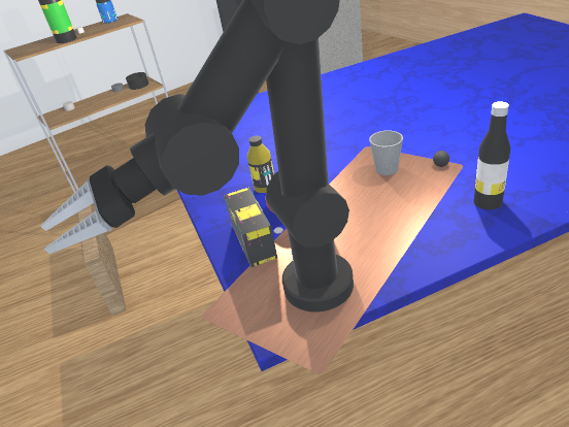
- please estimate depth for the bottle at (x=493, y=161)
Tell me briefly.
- 38.7 inches or so.
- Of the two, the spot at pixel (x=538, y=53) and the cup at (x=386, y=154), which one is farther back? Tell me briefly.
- The spot at pixel (x=538, y=53), by depth.
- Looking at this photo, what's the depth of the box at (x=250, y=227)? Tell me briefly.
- About 38.8 inches.
